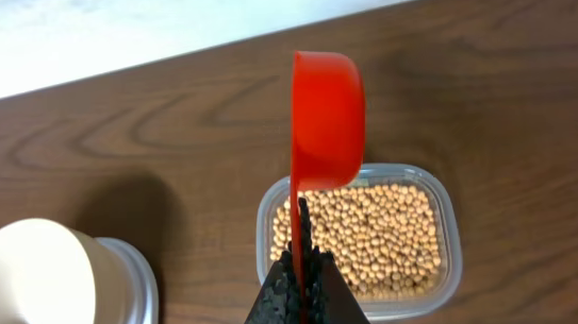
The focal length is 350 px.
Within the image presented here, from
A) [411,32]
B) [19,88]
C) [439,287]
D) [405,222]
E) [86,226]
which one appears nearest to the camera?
[439,287]

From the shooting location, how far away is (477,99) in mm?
356

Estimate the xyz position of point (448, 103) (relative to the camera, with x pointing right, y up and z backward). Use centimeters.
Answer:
(17.0, 6.2, -36.3)

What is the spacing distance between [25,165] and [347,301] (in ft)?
1.876

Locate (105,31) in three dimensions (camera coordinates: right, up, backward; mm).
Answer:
(-224, 160, -423)

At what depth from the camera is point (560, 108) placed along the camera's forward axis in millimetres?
333

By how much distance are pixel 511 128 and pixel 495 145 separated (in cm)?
2.4

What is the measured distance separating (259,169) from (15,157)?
1.235 ft

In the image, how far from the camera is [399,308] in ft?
0.823

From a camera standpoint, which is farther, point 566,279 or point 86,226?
point 86,226

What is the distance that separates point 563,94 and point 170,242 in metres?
0.442

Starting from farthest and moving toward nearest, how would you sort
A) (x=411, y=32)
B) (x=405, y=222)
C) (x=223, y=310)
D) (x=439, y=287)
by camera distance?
1. (x=411, y=32)
2. (x=223, y=310)
3. (x=405, y=222)
4. (x=439, y=287)

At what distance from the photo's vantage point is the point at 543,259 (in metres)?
0.299

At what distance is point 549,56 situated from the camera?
1.149ft

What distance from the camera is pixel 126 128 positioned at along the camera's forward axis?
46.3 centimetres

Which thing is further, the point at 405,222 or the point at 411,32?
the point at 411,32

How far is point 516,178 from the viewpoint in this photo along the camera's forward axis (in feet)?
1.062

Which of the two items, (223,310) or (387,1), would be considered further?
(387,1)

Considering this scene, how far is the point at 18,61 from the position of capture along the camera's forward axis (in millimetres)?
464

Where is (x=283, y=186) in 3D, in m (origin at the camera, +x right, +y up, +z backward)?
(-0.004, -0.022, -0.304)

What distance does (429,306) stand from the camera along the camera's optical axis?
0.811ft

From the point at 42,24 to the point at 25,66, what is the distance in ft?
0.344

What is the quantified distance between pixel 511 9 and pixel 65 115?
1.937ft
